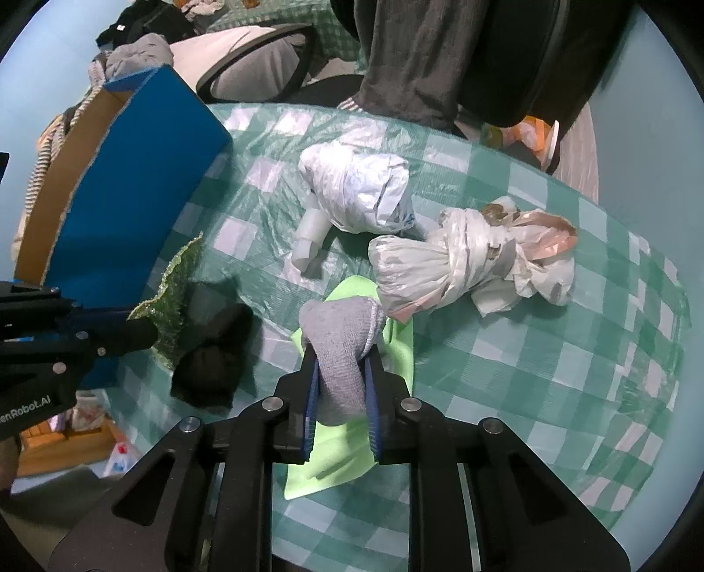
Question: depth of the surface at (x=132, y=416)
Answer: roughly 19.7cm

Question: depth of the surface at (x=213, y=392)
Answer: roughly 15.5cm

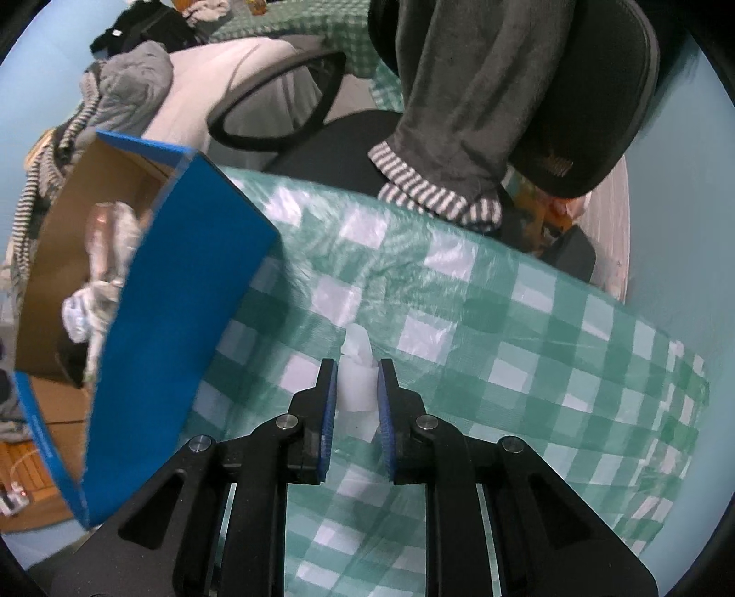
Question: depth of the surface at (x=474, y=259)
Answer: roughly 19.1cm

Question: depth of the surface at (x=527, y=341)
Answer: roughly 17.5cm

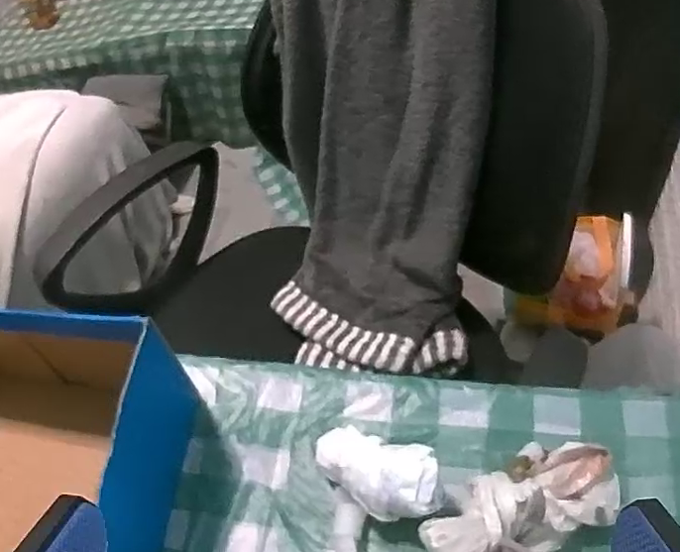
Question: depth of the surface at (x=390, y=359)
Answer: roughly 68.5cm

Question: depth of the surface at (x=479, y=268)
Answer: roughly 70.5cm

